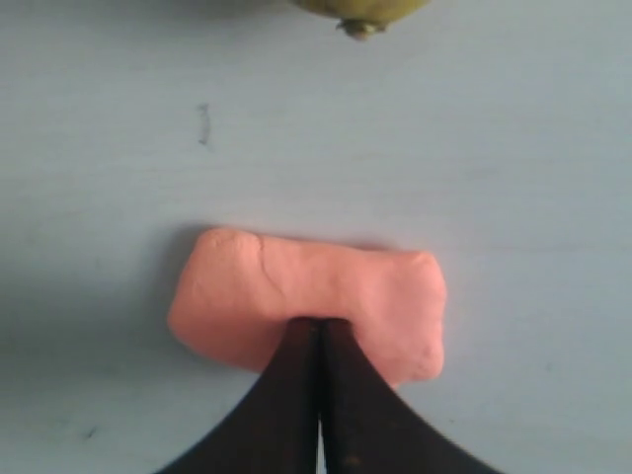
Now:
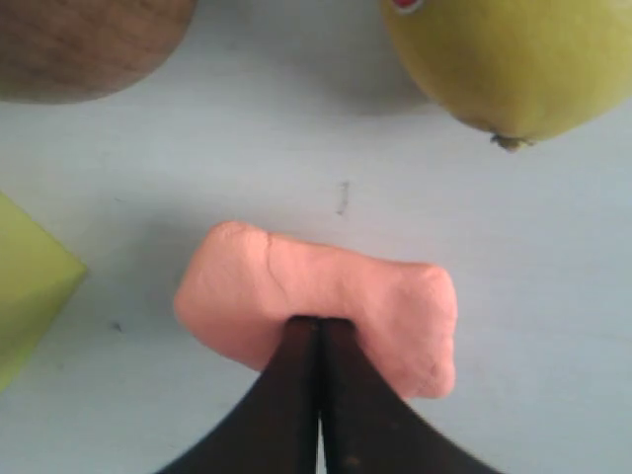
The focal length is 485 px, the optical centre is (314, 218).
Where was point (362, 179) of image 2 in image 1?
[222, 95]
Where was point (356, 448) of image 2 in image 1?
on the gripper
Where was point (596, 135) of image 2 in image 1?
[474, 19]
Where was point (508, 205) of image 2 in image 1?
[385, 111]
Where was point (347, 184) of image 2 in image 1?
[204, 103]
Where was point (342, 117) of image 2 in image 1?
[186, 19]
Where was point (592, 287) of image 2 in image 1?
[481, 194]
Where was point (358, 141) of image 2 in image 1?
[211, 49]
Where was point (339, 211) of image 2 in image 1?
[200, 137]
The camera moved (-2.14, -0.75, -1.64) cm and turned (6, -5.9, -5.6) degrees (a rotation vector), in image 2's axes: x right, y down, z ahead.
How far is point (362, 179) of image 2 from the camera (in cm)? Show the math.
Same point in image 1: (222, 95)
Lens distortion: small
Without the rotation = (222, 95) rotated by (-6, 5.9, 5.6) degrees = (284, 143)
Shift in x = 284 − 362 = -78 px
Pixels from centre = 284 − 314 = -30 px
Depth = (focal length × move right − pixels from centre × move ahead) ÷ shift = (485 × (-2.14) − (-30) × (-1.64)) ÷ (-78) = (-1037.9 − 49.2) ÷ (-78) = -1087.1 ÷ (-78) = 13.9 cm
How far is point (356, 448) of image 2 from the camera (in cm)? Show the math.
Same point in image 1: it moves with the camera, so can't triangulate
Depth ≈ 6.6 cm
